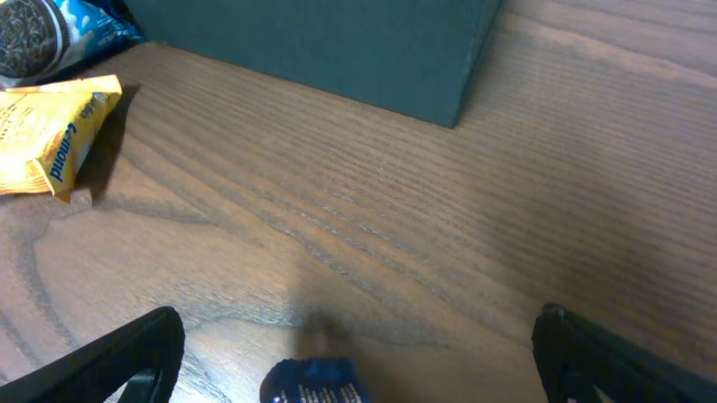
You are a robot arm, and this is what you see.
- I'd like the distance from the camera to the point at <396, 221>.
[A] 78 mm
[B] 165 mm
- B
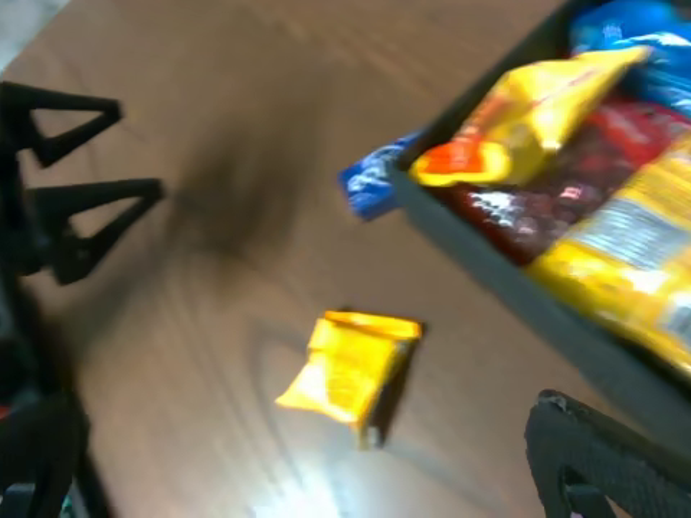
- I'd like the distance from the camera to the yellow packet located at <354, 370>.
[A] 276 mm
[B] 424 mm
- A
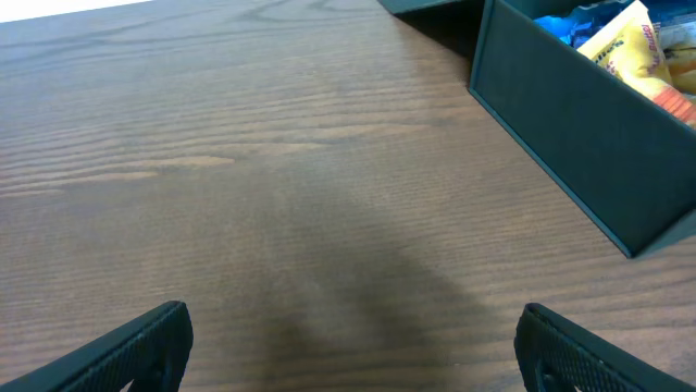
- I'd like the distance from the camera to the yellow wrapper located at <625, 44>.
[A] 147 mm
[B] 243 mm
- B
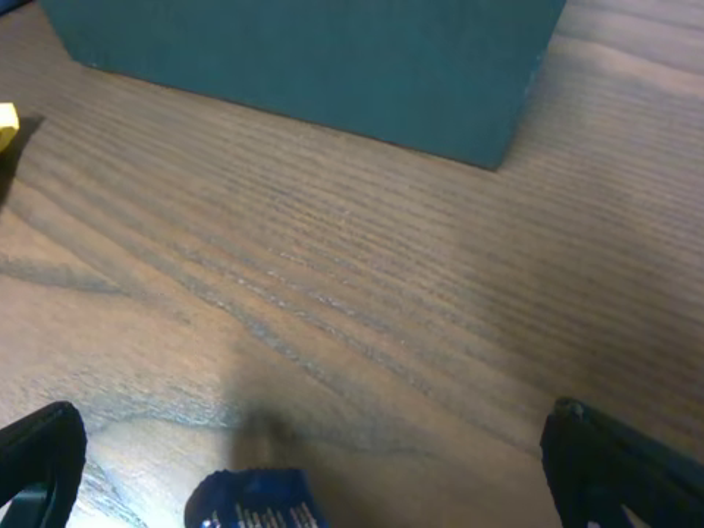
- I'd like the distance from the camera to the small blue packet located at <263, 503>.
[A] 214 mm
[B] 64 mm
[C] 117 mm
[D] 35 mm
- C
